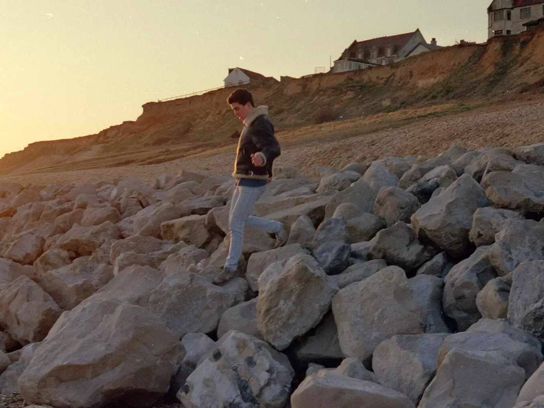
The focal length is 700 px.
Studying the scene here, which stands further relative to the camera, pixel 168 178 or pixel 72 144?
pixel 72 144

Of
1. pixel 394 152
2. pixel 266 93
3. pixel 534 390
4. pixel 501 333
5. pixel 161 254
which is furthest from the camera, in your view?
pixel 266 93

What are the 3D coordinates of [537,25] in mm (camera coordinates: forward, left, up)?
(33533, -12638, 8520)

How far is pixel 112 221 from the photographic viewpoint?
843 centimetres

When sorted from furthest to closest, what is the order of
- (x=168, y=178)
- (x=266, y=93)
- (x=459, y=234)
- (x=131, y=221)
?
(x=266, y=93), (x=168, y=178), (x=131, y=221), (x=459, y=234)

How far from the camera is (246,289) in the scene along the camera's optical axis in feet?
16.2

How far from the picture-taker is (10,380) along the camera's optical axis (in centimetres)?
446

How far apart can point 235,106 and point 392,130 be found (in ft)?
37.9

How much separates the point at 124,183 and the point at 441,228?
23.6 feet

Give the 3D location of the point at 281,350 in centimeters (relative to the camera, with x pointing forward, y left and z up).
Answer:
(401, -6, -84)

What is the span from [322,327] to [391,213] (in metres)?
1.64

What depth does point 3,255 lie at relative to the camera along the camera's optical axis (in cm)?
845

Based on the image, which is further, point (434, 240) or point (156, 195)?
point (156, 195)

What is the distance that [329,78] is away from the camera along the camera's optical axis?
124ft

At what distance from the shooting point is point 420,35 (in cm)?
5455

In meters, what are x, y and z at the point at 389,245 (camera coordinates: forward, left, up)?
(4.82, -0.81, -0.29)

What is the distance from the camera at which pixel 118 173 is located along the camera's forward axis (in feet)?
66.0

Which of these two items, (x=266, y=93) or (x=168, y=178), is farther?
(x=266, y=93)

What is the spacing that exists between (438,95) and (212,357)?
27230 millimetres

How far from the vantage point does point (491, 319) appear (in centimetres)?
377

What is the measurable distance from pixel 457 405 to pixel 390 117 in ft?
59.1

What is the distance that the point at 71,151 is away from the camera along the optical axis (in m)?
46.7

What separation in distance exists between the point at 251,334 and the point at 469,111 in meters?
14.3
